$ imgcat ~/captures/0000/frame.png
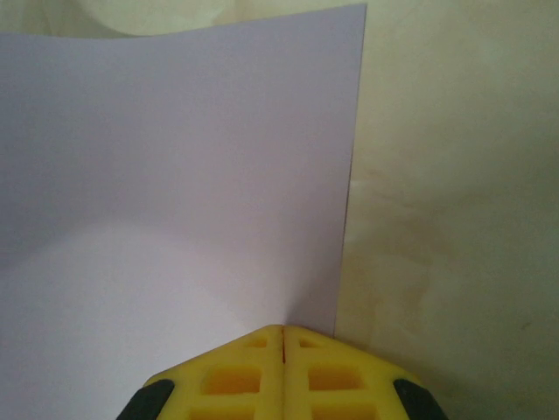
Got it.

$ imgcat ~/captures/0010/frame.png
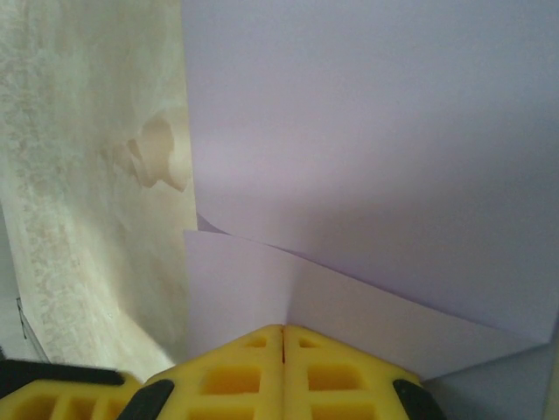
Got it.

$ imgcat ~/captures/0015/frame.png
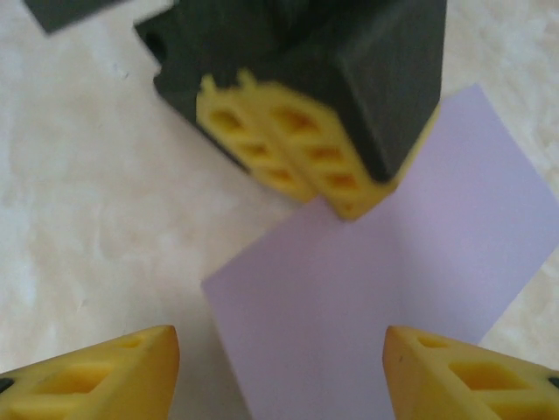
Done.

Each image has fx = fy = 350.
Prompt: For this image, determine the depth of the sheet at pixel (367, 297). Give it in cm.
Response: 14.0

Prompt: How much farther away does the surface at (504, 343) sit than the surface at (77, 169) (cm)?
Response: 2.7

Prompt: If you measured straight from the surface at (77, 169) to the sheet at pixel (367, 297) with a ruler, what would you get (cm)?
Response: 12.3

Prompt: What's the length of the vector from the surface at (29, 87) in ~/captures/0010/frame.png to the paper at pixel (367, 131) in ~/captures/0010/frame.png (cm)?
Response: 29.5

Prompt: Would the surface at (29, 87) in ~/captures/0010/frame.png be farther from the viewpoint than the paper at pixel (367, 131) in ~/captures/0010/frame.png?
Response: yes

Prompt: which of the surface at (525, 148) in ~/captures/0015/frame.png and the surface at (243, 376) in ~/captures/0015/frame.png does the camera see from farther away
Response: surface at (525, 148) in ~/captures/0015/frame.png

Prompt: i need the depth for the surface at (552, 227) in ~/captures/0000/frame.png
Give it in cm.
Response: 5.6

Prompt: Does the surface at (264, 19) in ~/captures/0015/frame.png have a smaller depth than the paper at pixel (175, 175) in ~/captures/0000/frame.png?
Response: yes

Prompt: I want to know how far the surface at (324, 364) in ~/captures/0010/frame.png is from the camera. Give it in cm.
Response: 7.0

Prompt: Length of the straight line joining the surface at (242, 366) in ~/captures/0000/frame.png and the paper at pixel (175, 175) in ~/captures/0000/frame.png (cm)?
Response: 6.3

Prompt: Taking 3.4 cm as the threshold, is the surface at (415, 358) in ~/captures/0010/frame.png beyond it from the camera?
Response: yes

